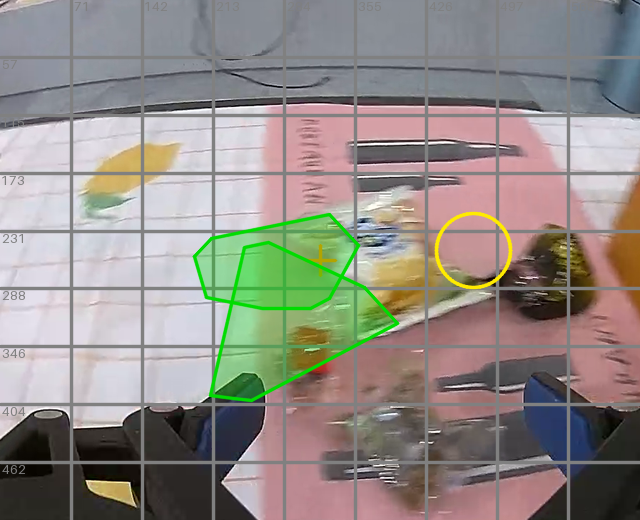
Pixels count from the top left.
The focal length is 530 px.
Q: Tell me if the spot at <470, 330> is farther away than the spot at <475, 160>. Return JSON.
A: {"estimate": false}
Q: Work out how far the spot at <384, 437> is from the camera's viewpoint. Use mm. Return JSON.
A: {"estimate_mm": 278}
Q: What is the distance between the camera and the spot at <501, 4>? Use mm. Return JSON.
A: {"estimate_mm": 1363}
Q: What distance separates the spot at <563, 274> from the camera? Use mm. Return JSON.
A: {"estimate_mm": 352}
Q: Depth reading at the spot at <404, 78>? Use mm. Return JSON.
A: {"estimate_mm": 1491}
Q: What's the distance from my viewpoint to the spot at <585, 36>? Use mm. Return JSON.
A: {"estimate_mm": 1412}
